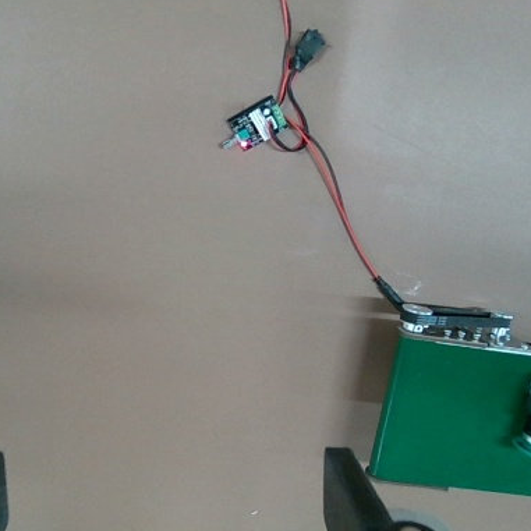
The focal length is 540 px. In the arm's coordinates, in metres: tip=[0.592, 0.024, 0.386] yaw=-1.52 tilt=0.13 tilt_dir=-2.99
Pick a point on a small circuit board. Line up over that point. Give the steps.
Small circuit board: pixel (261, 120)
Spot straight below the gripper: (186, 236)
Gap right in the picture ≈ 0.075 m
Gap up in the picture ≈ 0.112 m
Picture right, in the arm's axes = (cos(yaw), sin(yaw)) = (cos(-1.52), sin(-1.52)) = (0.051, -0.999)
Picture up, in the arm's axes = (-sin(yaw), cos(yaw)) = (0.999, 0.051)
Move = gap right · picture right + gap up · picture up = 0.075 · (0.051, -0.999) + 0.112 · (0.999, 0.051) = (0.116, -0.069) m
Goal = tip + move = (0.592, 0.024) + (0.116, -0.069) = (0.708, -0.045) m
Length of the move = √(0.116² + (-0.069)²) = 0.135 m
Already lined up (within 0.02 m)? 0.135 ≥ 0.02, so no
